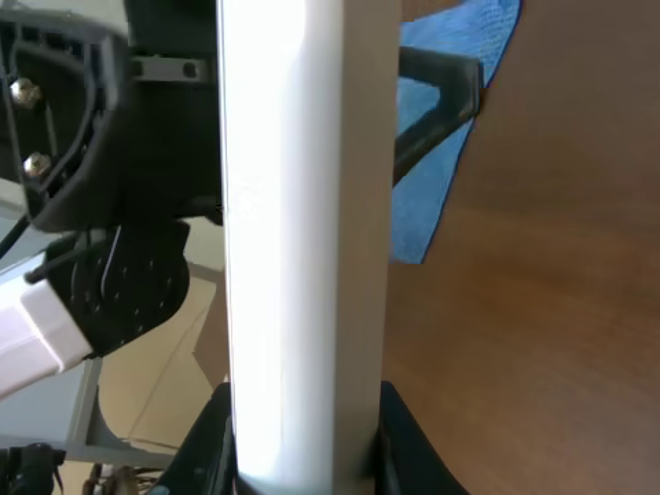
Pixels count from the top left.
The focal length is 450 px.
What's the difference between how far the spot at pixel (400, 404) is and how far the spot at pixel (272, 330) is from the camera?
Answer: 27 mm
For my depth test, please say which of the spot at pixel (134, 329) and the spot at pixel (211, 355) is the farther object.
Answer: the spot at pixel (211, 355)
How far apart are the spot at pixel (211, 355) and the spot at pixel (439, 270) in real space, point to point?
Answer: 511 mm
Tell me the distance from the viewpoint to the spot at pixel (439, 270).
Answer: 428 mm
